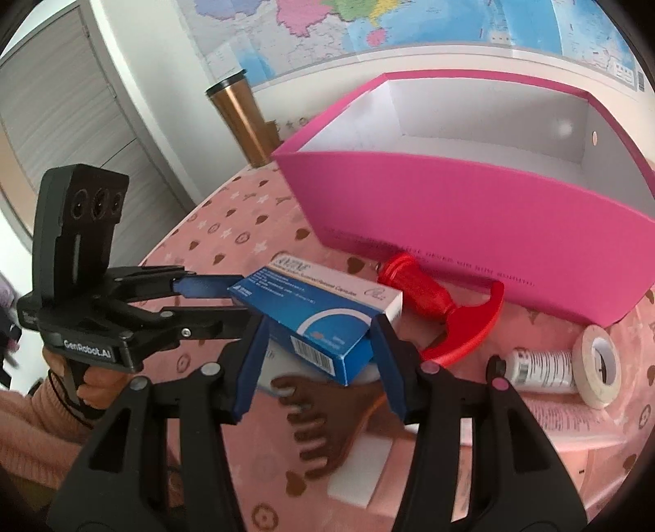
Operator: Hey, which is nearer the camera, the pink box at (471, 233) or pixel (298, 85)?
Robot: the pink box at (471, 233)
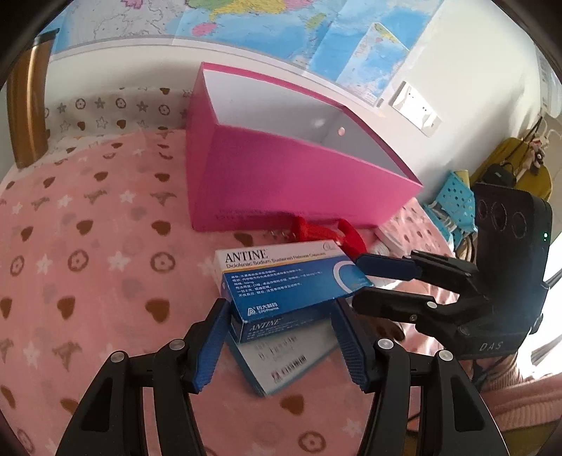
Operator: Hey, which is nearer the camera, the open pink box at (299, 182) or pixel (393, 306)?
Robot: pixel (393, 306)
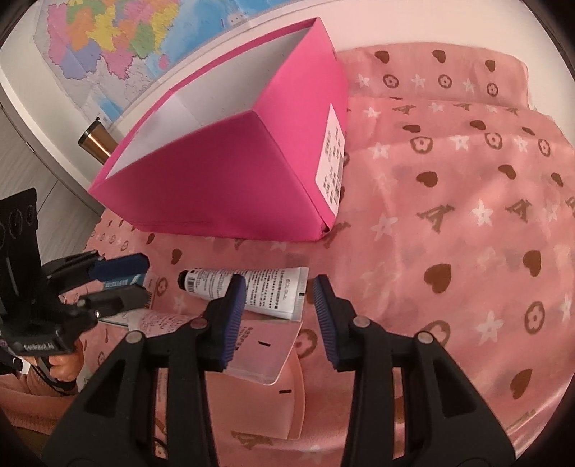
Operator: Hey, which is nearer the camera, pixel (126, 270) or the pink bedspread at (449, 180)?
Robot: the pink bedspread at (449, 180)
